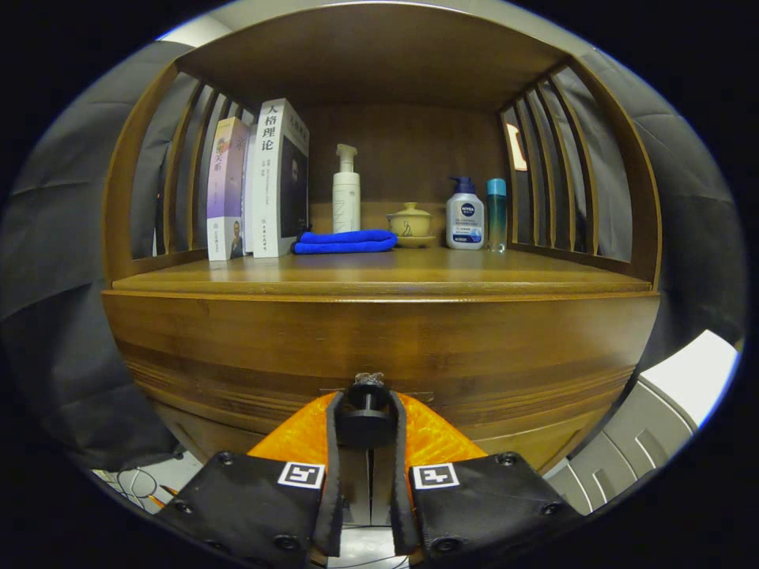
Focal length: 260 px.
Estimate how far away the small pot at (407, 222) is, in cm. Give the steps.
True span: about 6.8 cm
Opposite edges: (387, 219), (430, 219)
Span in the image = 430 - 387 = 43 px
Depth = focal length * true span / span in the image = 260 * 6.8 / 43 = 41.1 cm
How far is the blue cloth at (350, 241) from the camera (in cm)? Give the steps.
True span: about 13.2 cm
Opposite edges: (295, 243), (396, 240)
Span in the image = sqrt((396 - 295)^2 + (243 - 240)^2) = 101 px
Depth = focal length * true span / span in the image = 260 * 13.2 / 101 = 34.0 cm
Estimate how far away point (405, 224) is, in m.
0.39
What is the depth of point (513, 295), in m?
0.14
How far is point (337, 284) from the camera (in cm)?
15.0
